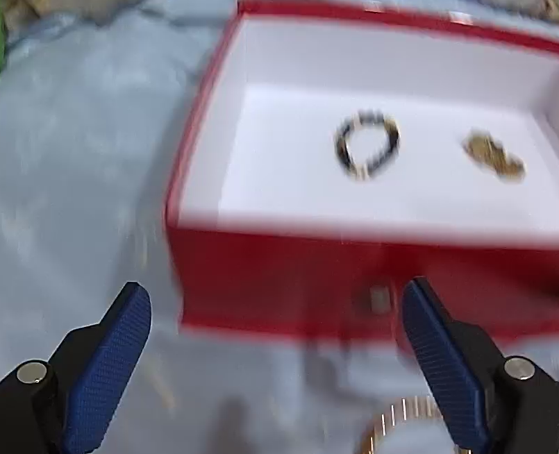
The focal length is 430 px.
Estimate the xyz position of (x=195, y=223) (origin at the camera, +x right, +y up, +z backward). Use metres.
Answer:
(-0.033, 0.001, -0.164)

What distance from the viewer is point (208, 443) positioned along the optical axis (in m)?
0.189

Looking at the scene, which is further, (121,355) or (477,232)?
(477,232)

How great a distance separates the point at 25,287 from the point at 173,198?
14.2 cm

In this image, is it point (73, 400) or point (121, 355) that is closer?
point (73, 400)

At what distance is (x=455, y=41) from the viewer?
1.079 ft

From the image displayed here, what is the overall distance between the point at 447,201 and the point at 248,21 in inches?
8.56

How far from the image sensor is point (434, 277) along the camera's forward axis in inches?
7.02

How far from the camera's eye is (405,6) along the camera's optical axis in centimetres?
39.5

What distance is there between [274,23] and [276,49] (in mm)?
25

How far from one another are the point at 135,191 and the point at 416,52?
262 mm

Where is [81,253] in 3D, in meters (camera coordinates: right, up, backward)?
(-0.127, -0.020, -0.256)

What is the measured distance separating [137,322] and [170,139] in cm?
25.0

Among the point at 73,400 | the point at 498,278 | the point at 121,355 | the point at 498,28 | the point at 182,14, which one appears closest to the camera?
the point at 73,400

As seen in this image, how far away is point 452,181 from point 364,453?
213 mm

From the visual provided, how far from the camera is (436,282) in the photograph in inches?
7.13

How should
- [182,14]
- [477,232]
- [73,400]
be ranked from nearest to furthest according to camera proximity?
1. [73,400]
2. [477,232]
3. [182,14]

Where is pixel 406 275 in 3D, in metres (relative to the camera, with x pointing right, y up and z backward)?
(0.055, -0.022, -0.178)

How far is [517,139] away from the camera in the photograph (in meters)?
0.352

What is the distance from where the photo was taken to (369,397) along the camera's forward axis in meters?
0.209

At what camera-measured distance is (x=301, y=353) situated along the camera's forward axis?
225 millimetres

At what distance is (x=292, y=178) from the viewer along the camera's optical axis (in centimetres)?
30.9

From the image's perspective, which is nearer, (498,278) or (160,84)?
(498,278)
